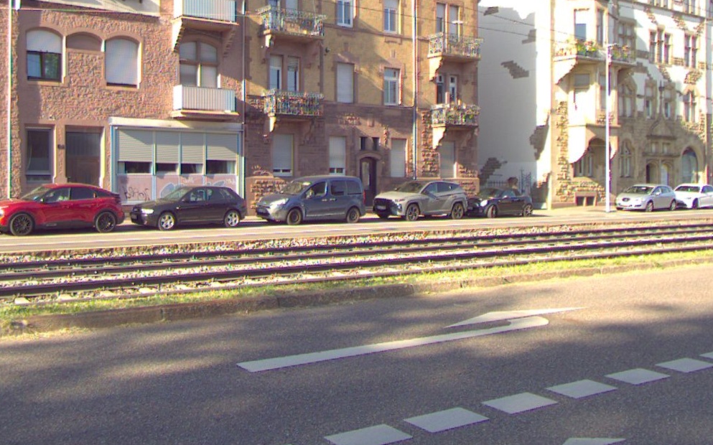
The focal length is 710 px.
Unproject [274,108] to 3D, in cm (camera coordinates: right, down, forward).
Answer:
(-349, -465, 2972)

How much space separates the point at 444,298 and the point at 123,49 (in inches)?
859

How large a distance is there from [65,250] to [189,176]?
48.4 ft

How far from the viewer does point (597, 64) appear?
146 ft

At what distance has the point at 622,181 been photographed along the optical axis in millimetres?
49076

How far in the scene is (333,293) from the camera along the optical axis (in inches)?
334

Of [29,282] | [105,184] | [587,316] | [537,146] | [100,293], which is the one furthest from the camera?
[537,146]

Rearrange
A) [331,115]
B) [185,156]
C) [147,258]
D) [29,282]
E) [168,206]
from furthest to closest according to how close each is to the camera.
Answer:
[331,115], [185,156], [168,206], [147,258], [29,282]

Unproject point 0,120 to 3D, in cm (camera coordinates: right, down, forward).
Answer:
(-1258, -345, 2322)

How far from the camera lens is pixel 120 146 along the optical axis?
26.3 m

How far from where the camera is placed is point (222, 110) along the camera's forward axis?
2827 centimetres

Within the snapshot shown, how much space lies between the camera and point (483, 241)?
18.6 metres

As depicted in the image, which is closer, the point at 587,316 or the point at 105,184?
the point at 587,316

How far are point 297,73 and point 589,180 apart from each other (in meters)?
22.2

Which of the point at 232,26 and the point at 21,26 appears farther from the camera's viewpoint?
the point at 232,26

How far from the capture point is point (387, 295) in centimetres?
870

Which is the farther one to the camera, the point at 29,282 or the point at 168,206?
the point at 168,206

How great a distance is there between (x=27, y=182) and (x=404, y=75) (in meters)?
19.5

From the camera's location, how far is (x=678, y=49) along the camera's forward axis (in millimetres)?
52878

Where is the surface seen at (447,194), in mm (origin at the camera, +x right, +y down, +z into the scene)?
(3739, -1181, 31333)

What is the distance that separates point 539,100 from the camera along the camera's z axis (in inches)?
1708

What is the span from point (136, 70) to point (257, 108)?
567 cm

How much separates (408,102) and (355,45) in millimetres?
4246
